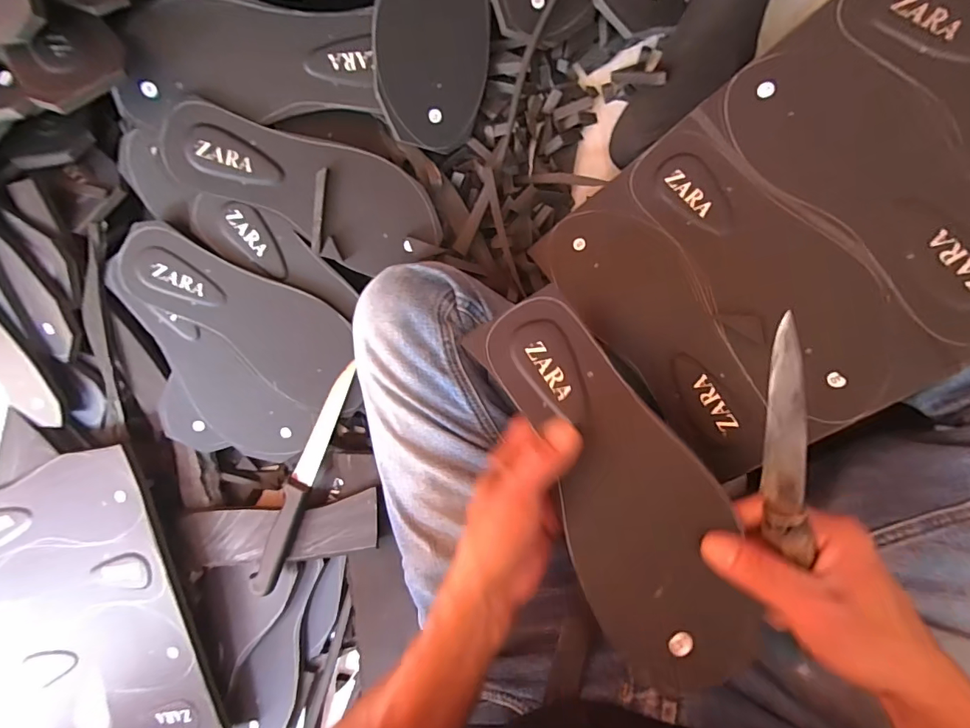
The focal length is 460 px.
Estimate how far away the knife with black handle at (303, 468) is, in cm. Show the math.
Edges: (348, 364), (262, 596)
True size ≈ 25.1 cm
Apparent size = √((348 - 262)² + (596 - 364)²) = 247 px
Distance from the camera = focal length × true size / apparent size = 460 × 25.1 / 247 = 46.7 cm
